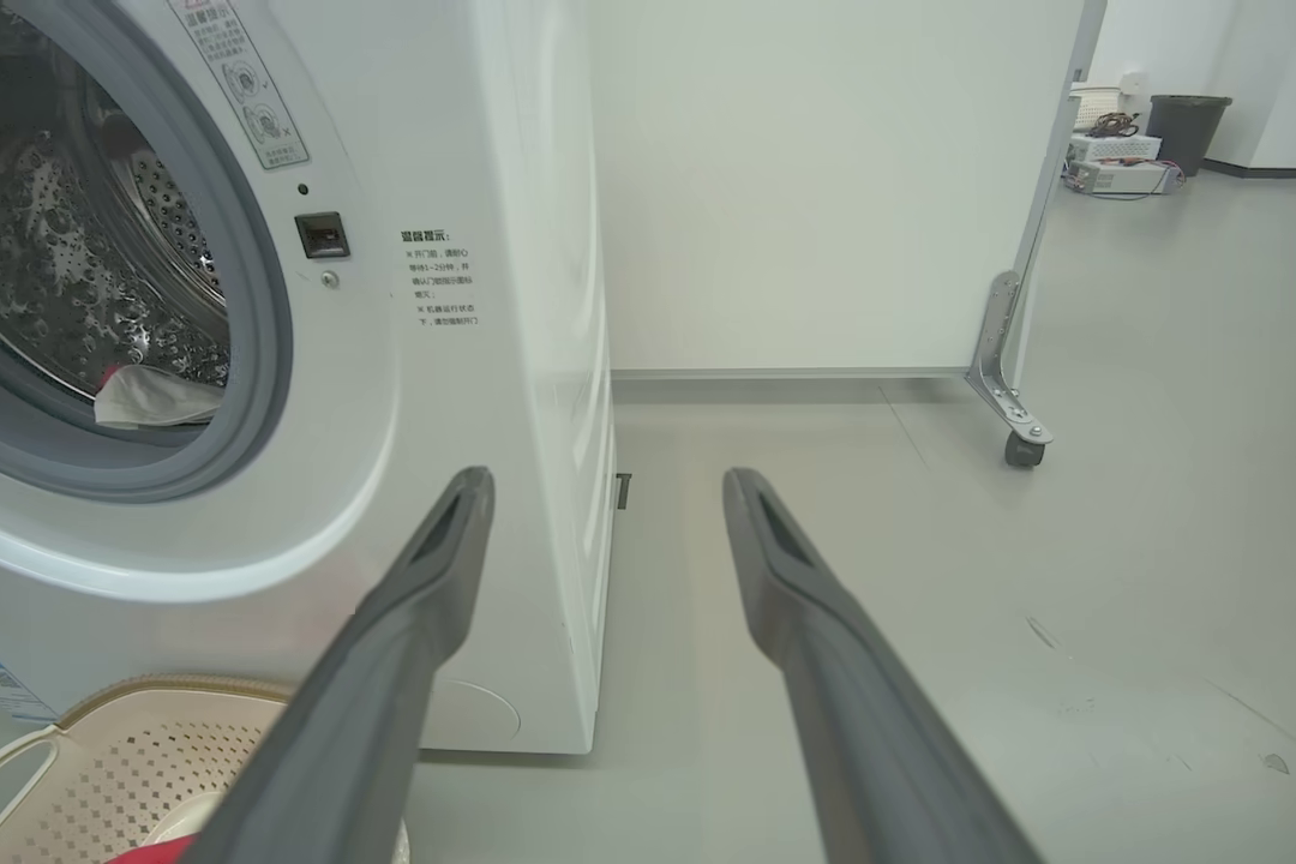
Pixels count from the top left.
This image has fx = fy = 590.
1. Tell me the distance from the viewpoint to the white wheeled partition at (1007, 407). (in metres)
0.81 m
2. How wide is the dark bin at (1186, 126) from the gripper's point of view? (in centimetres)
24 cm
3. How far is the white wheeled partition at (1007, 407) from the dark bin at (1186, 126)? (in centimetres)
223 cm
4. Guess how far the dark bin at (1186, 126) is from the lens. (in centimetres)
199 cm
